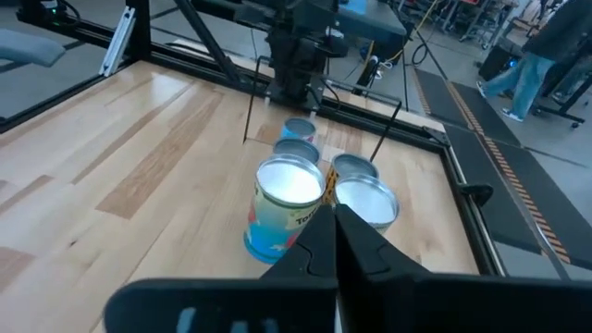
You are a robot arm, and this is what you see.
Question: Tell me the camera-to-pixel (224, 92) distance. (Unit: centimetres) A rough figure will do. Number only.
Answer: 68

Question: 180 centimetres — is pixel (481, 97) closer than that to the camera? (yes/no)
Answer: no

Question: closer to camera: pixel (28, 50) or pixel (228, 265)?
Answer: pixel (228, 265)

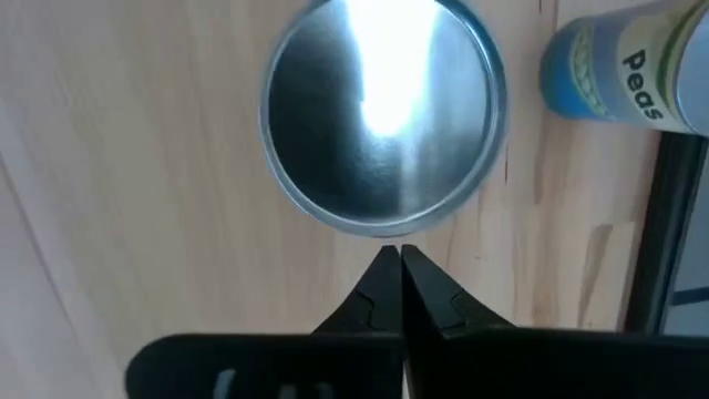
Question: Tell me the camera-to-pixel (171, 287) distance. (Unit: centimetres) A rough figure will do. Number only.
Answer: 25

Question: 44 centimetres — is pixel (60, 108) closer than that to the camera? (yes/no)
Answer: yes

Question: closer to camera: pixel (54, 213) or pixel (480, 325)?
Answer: pixel (480, 325)

